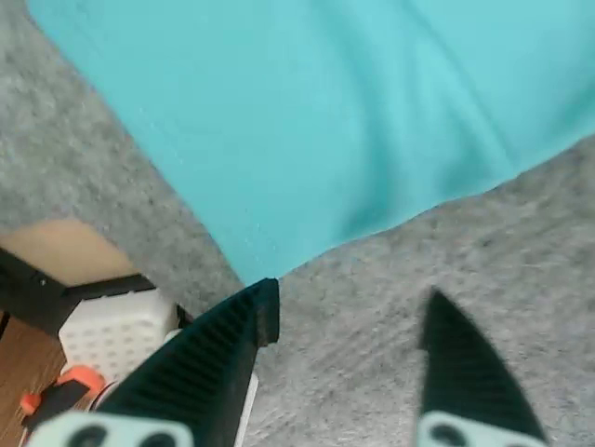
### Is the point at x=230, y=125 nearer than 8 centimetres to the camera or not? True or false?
False.

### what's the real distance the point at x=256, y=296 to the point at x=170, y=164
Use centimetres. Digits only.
5.6

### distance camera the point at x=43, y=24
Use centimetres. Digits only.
12.0

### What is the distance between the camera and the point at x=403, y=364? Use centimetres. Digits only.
18.9

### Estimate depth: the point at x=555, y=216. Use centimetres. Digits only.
13.1

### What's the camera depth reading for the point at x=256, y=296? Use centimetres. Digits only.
12.3

